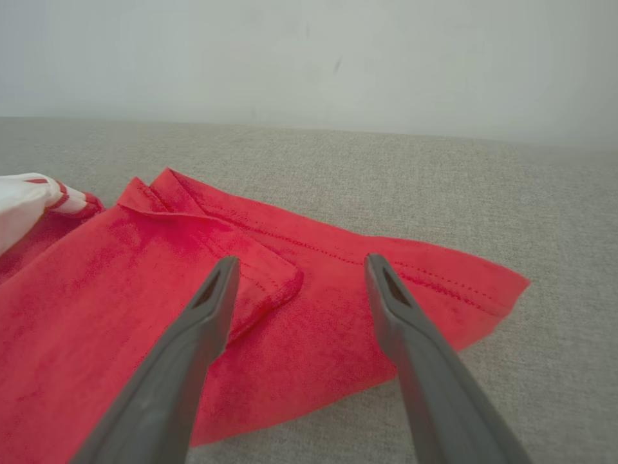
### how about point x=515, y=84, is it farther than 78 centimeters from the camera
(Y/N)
N

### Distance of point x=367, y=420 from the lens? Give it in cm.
11.1 centimeters

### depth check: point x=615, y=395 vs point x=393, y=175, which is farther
point x=393, y=175

